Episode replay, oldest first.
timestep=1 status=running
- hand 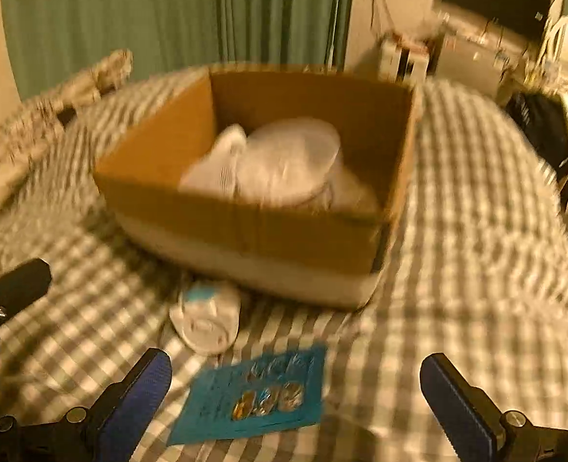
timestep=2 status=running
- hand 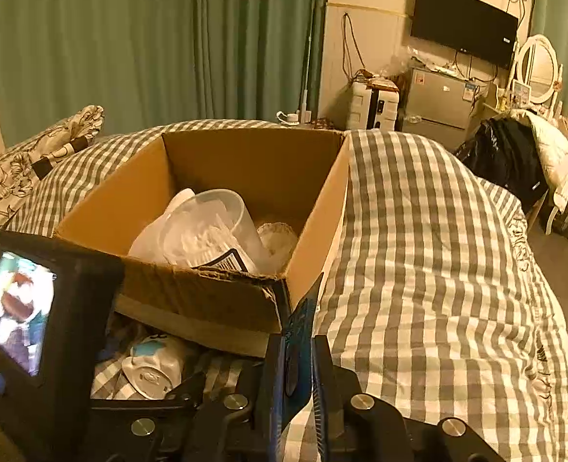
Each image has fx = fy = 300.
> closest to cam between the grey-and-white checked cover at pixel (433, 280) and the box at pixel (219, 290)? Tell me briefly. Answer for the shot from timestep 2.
I'd say the box.
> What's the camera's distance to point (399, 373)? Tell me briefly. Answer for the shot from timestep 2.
About 6.6 inches.
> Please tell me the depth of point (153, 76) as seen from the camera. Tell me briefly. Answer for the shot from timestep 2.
The depth is 60.0 inches.
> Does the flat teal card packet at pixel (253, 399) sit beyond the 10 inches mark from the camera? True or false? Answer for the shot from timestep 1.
False
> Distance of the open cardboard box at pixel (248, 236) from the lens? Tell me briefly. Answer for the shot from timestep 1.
About 6.5 inches from the camera.
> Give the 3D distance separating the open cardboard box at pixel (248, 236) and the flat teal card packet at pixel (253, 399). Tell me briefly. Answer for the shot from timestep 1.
Roughly 3.7 inches in a straight line.
